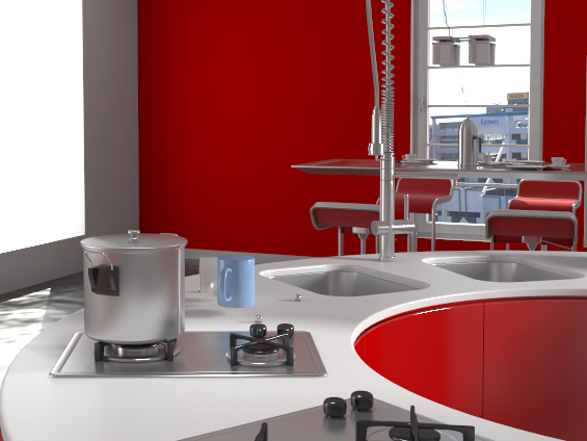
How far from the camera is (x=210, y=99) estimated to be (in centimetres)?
801

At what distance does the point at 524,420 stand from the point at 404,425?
1.24 metres

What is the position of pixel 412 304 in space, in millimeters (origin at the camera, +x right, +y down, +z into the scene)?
(268, 188, 2137)

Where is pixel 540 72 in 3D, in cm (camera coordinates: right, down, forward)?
(188, -113, 715)

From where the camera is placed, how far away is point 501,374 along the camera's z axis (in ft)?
7.59

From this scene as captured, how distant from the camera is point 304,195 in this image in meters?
7.81

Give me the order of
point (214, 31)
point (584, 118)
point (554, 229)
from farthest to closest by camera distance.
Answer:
point (214, 31) → point (584, 118) → point (554, 229)

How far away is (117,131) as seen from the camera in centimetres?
796

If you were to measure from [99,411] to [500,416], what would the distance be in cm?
128

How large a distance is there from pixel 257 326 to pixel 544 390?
3.05ft

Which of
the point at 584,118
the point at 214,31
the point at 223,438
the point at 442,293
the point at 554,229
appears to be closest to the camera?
the point at 223,438

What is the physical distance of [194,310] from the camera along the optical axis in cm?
201

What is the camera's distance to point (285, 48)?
7720 mm

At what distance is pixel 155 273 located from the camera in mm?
1553

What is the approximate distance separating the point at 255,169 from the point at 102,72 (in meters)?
1.55

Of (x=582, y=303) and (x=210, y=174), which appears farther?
(x=210, y=174)

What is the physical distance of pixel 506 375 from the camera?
232cm

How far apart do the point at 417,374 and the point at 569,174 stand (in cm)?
295

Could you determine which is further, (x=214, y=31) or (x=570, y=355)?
(x=214, y=31)

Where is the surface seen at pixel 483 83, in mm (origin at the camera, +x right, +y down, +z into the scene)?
(1484, -1074, 7321)

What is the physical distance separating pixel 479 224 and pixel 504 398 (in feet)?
17.2

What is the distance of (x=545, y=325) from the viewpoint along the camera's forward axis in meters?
2.33

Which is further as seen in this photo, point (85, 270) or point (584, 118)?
point (584, 118)
